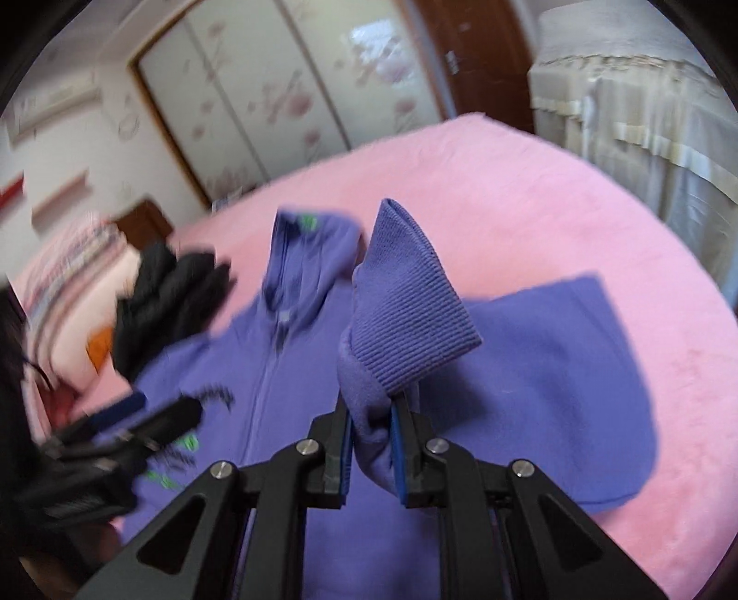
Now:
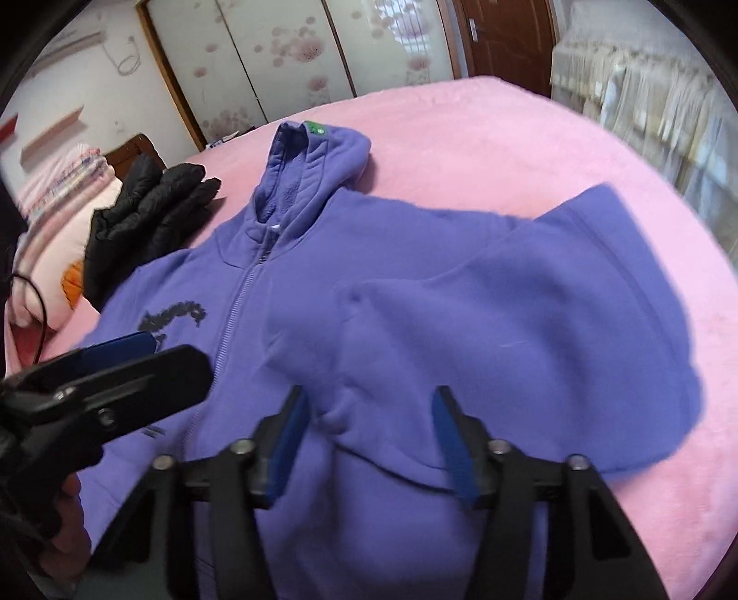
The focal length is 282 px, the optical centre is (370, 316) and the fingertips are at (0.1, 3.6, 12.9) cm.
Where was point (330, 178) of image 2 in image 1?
[328, 271]
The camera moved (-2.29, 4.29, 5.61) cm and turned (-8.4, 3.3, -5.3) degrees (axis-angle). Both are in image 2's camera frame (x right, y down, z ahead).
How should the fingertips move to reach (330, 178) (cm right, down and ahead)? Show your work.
In image 1: (328, 271)
Lens distortion: too large to triangulate
Depth ≈ 29.2 cm
Right of the camera ≈ -4.5 cm
Down from the camera ≈ -15.7 cm
From the fingertips = (right, down, depth) − fingertips = (-4.5, -15.7, 29.2) − (0.1, 3.6, 12.9) = (-4.6, -19.3, 16.3) cm
Is that point where the fingertips would close? no
